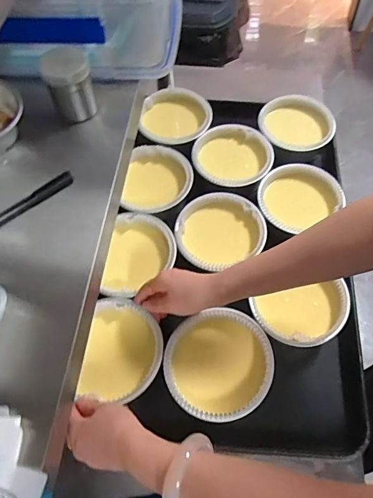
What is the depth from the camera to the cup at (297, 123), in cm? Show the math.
Edge pixels: (258, 123), (335, 123)
True size parallel to the image plane ≈ 14.6 cm
Apparent size = 335 - 258 = 77 px
Focal length ≈ 400 px
Distance = focal length * true size / apparent size = 400 * 14.6 / 77 = 75.8 cm
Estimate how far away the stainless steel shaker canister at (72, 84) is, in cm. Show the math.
Edge pixels: (60, 46), (75, 123)
True size parallel to the image plane ≈ 9.4 cm
Apparent size = sqrt((75 - 60)^2 + (123 - 46)^2) = 78 px
Distance = focal length * true size / apparent size = 400 * 9.4 / 78 = 48.2 cm
